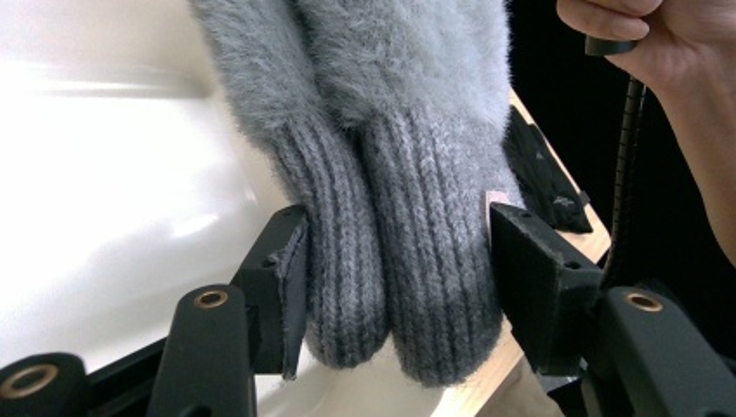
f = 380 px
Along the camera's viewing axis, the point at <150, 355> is 63 mm out.
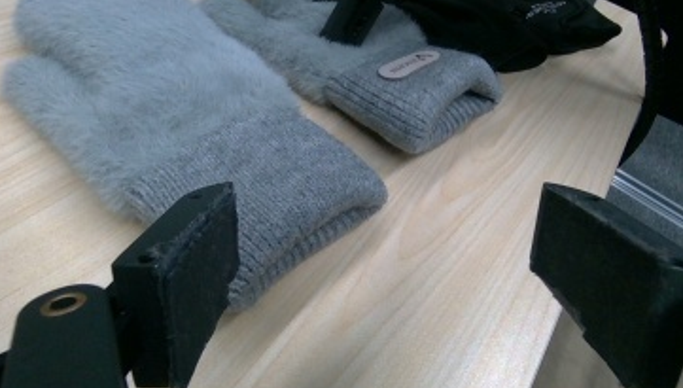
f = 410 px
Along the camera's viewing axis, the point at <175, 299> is 68 mm out.
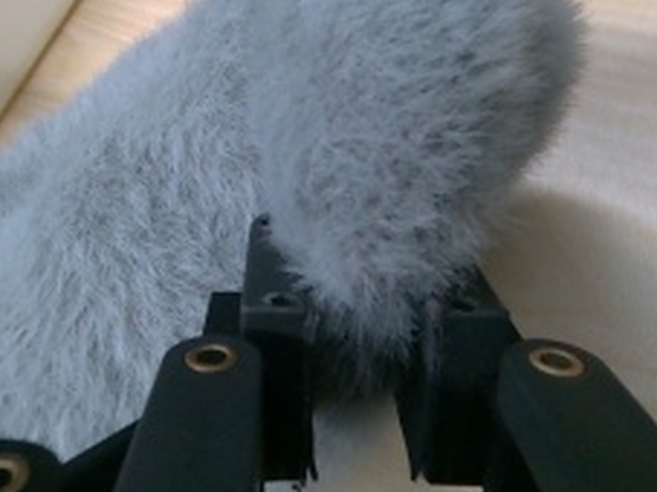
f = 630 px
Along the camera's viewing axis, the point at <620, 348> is 144 mm out.
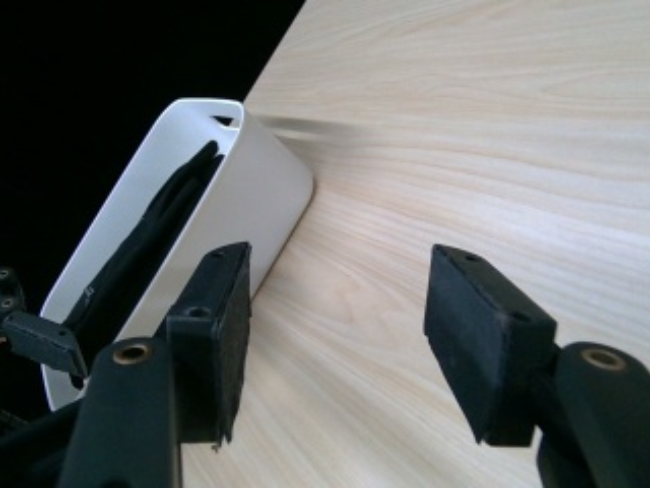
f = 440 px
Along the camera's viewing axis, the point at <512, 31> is 321 mm out.
